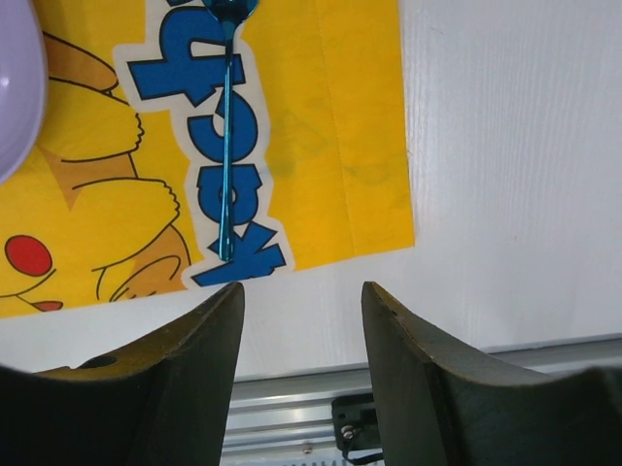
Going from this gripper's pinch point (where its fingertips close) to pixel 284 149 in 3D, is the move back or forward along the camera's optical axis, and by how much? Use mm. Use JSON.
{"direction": "forward", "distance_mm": 99}

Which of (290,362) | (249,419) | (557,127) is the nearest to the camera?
(557,127)

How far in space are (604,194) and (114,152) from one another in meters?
0.341

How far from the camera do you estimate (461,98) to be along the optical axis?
238 millimetres

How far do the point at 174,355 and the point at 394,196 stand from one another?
21.3 cm

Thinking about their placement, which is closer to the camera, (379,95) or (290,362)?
(379,95)

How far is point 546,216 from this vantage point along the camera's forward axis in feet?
0.914

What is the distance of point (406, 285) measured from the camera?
30.4 centimetres

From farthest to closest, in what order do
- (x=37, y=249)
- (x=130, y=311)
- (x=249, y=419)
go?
(x=249, y=419) > (x=130, y=311) > (x=37, y=249)

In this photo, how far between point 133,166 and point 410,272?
214mm

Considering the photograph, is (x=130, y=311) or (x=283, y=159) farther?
(x=130, y=311)

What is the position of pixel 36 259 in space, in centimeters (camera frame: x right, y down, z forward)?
(-20.4, 1.7, 28.0)

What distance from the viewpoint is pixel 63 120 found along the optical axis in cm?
23.5

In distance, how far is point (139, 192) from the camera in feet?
0.847

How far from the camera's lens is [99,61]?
221 mm

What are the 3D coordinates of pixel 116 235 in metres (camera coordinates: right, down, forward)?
(-0.141, -0.001, 0.273)

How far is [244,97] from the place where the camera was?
23.3 cm

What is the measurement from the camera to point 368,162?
0.254m

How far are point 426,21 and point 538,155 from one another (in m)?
0.119

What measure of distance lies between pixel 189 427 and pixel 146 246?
0.222m

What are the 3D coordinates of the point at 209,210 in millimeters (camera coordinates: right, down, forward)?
(-71, -18, 267)

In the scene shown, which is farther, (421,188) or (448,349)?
(421,188)

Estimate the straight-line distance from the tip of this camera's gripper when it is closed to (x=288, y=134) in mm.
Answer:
128

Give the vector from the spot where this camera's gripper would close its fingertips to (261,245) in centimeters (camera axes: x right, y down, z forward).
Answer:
(-3.2, -1.4, 13.2)

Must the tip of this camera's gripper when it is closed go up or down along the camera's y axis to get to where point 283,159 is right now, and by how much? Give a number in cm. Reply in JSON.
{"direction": "up", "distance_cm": 7.1}

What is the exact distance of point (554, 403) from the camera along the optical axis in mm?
40

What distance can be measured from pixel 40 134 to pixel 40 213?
57 mm
